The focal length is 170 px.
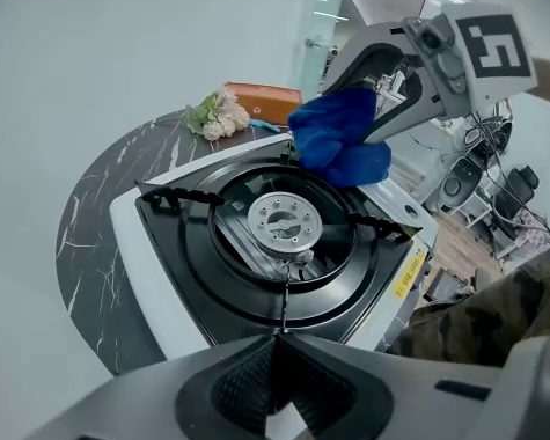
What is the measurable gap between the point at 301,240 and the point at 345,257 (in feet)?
0.131

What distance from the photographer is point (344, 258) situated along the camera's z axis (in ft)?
0.447

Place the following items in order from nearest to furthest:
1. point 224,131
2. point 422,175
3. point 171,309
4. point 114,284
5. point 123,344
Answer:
point 171,309, point 123,344, point 114,284, point 224,131, point 422,175

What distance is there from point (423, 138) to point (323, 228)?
2518 mm

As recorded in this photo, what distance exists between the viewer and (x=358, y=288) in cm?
12.6

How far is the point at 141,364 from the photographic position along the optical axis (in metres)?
0.123

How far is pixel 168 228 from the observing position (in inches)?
5.28

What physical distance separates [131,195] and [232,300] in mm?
154

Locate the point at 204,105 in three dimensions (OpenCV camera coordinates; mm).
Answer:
(-167, -278, 378)

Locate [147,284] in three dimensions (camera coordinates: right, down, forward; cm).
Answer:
(-9.3, 4.4, 10.5)

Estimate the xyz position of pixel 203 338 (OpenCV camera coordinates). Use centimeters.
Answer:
(-4.5, 7.3, 8.9)

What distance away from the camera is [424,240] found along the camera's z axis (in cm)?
17.2

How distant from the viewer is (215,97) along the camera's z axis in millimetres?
369

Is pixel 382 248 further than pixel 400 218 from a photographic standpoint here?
No

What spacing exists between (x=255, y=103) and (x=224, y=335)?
0.536m

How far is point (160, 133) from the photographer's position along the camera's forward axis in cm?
40.8

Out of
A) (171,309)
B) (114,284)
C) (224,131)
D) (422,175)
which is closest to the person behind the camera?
(171,309)

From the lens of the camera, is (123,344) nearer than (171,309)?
No

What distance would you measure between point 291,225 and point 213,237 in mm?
70

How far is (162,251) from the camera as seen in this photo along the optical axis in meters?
0.121

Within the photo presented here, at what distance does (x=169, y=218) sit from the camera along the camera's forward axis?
14.1 cm

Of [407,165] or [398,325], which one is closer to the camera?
[398,325]

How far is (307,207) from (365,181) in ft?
0.275
